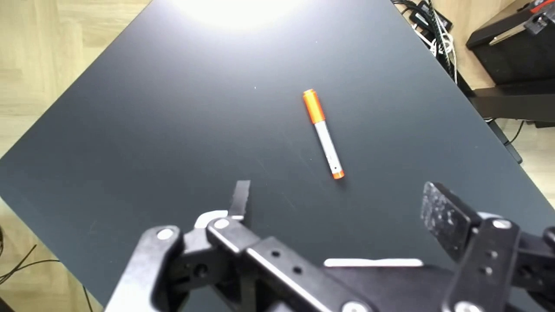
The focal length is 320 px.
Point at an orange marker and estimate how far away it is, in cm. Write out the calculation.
Pixel: (323, 134)
Endpoints: (307, 90), (339, 178)
Apparent size = sqrt((339 - 307)^2 + (178 - 90)^2) = 94 px
Real size: about 14.1 cm
Depth = focal length * real size / apparent size = 320 * 14.1 / 94 = 48.0 cm
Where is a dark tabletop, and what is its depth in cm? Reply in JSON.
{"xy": [173, 143], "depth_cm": 51.8}
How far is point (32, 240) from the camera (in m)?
1.541
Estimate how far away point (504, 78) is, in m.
1.040
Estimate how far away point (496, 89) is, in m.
1.034
